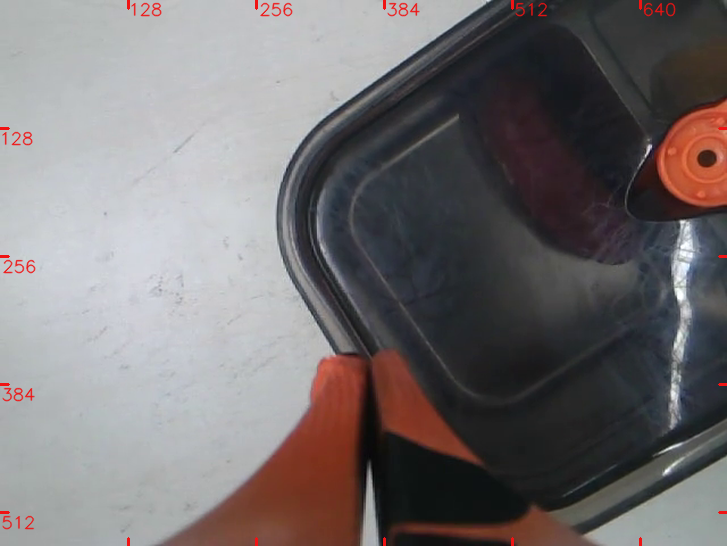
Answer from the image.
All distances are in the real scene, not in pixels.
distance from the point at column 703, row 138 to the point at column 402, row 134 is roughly 0.112 m
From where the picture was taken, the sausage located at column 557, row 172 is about 0.238 m away.
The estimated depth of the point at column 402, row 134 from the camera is 0.242 m.
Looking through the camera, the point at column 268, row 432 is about 0.262 m away.
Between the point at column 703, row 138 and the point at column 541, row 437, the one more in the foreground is the point at column 703, row 138.
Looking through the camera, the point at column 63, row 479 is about 0.269 m away.
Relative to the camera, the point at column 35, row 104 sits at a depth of 0.258 m.
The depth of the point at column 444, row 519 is 0.062 m.
